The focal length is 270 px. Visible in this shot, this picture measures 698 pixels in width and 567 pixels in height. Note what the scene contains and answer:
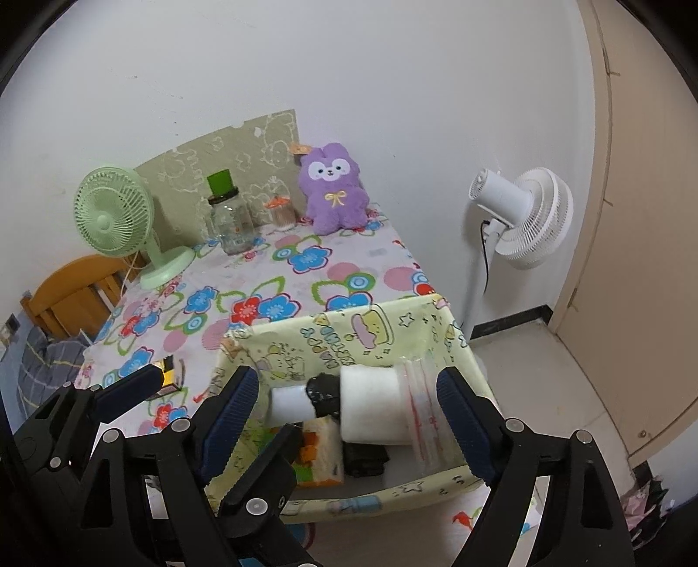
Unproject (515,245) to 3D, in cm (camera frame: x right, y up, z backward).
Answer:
(42.1, 13.3, -56.6)

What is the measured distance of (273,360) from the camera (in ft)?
0.798

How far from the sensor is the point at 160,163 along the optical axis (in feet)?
1.680

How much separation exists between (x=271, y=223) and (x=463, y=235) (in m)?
0.586

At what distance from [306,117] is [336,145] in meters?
0.103

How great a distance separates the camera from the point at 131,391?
0.361 feet

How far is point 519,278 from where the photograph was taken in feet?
3.087

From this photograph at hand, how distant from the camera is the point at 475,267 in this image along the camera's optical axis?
2.865 ft

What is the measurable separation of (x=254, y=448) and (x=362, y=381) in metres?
0.112

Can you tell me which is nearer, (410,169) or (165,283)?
(165,283)

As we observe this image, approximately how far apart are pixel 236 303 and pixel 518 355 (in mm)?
1184

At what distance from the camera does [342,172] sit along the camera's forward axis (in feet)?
1.760

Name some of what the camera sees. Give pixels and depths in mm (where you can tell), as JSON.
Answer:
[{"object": "yellow fabric bin", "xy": [349, 336], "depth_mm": 234}, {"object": "clear zip bag", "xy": [425, 410]}]

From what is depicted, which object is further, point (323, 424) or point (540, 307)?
point (540, 307)

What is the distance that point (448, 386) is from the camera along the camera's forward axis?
10.3 cm

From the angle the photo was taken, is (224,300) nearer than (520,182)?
Yes

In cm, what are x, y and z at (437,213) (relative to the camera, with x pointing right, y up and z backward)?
(26.7, 25.2, -73.0)

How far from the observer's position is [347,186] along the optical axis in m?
0.538
